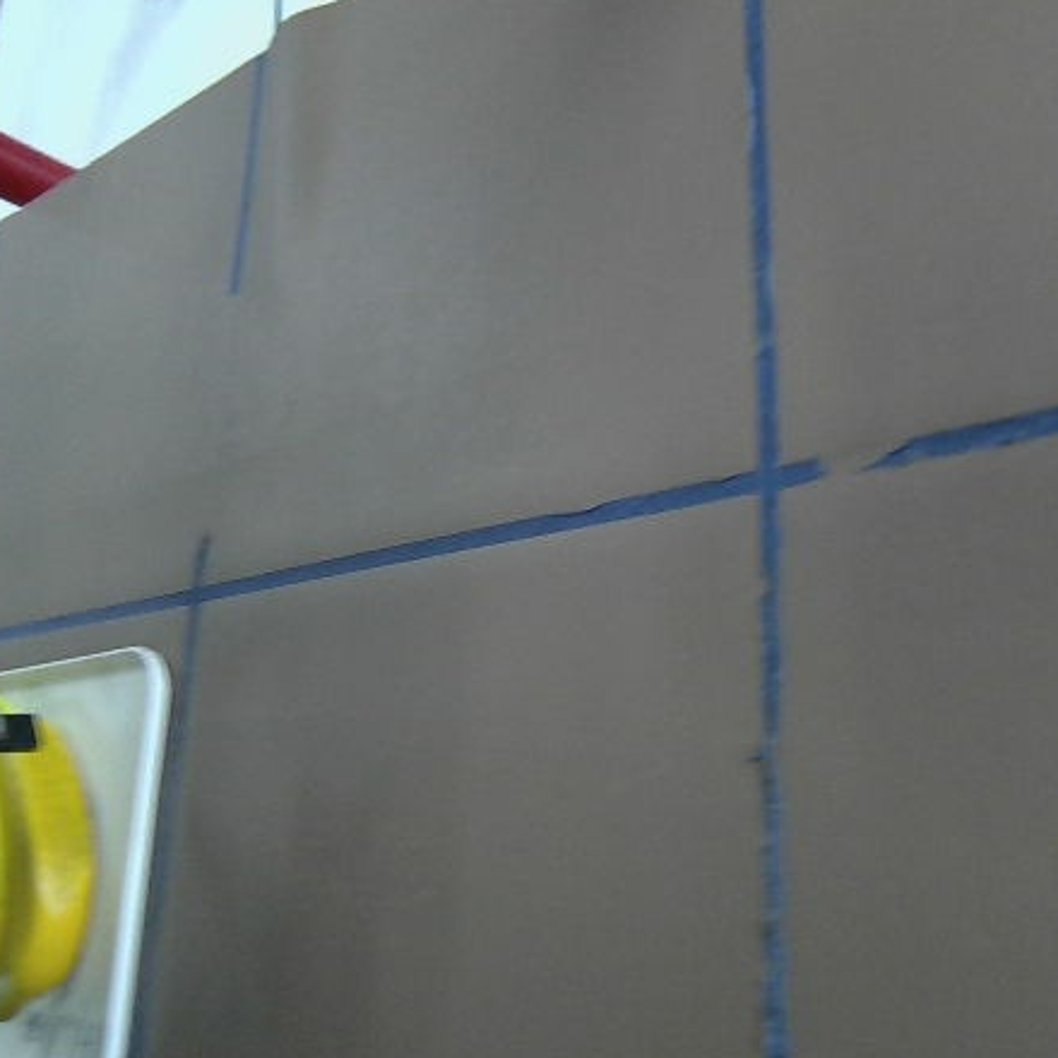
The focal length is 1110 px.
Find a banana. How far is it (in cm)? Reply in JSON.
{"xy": [49, 811], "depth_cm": 70.5}
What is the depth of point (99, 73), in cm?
119.8
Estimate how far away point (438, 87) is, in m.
0.660
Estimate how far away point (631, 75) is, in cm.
56.2
